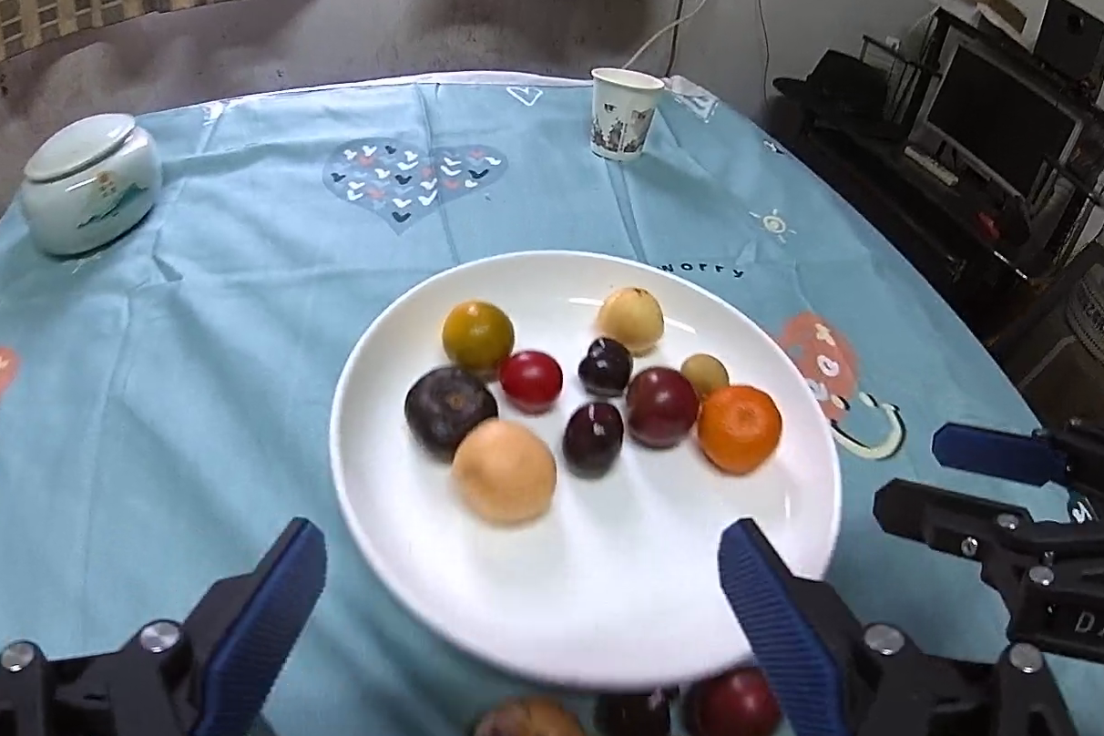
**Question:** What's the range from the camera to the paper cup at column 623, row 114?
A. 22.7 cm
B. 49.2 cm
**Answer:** B. 49.2 cm

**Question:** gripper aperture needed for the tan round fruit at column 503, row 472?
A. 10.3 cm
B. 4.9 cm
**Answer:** B. 4.9 cm

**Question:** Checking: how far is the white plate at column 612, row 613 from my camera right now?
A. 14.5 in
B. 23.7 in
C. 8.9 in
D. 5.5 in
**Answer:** C. 8.9 in

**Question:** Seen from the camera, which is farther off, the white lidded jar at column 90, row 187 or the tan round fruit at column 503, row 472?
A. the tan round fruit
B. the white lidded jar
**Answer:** B. the white lidded jar

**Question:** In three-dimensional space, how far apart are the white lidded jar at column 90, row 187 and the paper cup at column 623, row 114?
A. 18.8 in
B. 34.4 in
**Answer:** A. 18.8 in

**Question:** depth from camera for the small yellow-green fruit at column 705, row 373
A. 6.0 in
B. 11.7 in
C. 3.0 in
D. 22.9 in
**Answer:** B. 11.7 in

